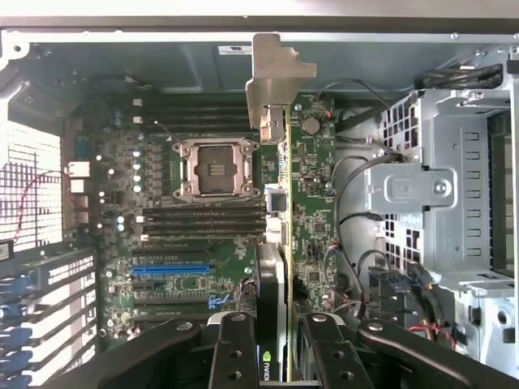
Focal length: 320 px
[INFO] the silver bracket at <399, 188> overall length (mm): 88
